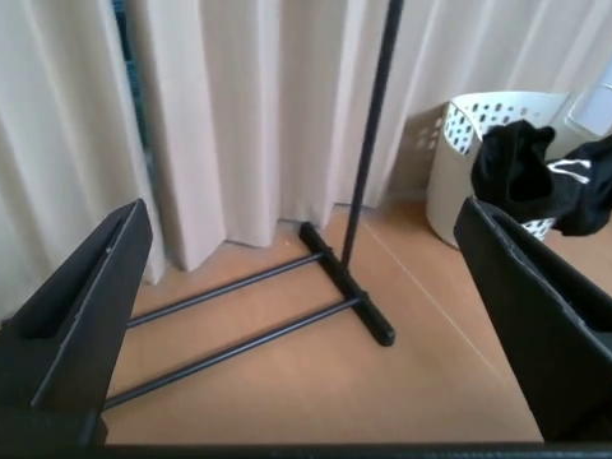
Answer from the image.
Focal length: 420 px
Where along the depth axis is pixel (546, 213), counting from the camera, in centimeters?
86.0 centimeters

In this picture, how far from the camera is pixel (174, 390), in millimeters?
844 millimeters

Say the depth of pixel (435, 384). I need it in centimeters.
90.6 centimeters

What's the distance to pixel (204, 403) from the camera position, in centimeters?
83.0 centimeters

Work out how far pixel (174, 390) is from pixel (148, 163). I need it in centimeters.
46.9 centimeters

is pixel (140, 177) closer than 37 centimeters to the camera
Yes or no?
no

